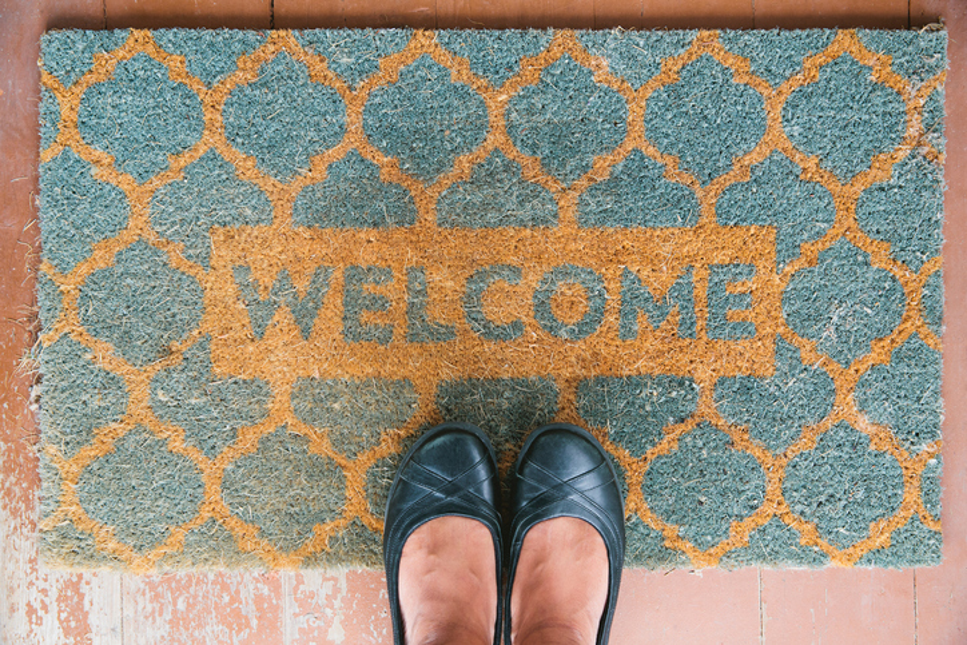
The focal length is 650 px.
Prompt: How far from the camera would you say the welcome mat at [492, 283] is (m)? Reply in plain English.
Response: It's 0.543 meters away.

Prompt: Estimate how far the surface at [518, 552] lies from the welcome mat at [492, 283] in the physical scene. Answer in m. Reply in plain English.
Response: Just about 0.222 meters.

Prompt: Estimate depth: the surface at [513, 385]. Answer in m. Reply in plain English.
Response: About 0.545 meters.

